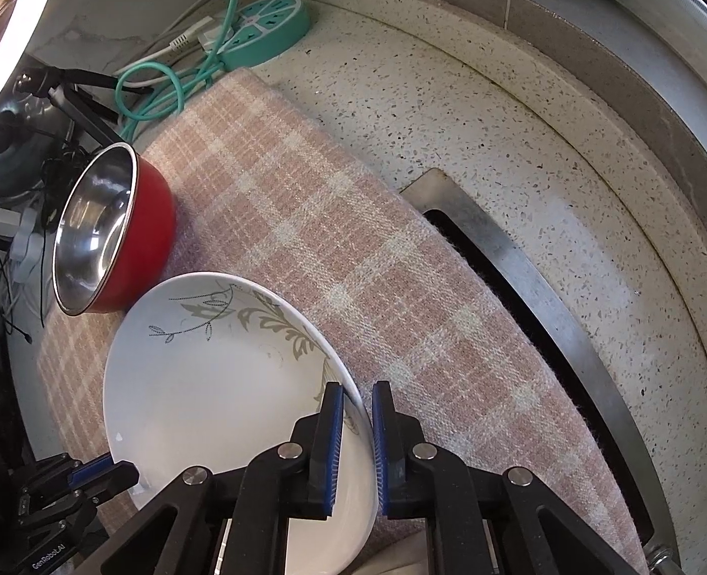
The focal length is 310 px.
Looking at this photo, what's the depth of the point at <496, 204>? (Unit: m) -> 0.172
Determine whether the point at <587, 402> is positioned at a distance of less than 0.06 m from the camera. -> no
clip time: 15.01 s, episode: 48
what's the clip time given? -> 15.01 s
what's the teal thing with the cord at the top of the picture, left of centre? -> looks like a round power strip
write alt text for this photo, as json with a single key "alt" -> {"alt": "A robot gripper holding the rim of a white plate with a leaf pattern, next to a red metal bowl on a plaid cloth"}
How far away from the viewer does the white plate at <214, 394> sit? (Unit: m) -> 0.158
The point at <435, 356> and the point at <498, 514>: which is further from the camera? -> point at <435, 356>
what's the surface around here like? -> it's a speckled, light-coloured countertop with a pink and cream plaid cloth laid over part of it.
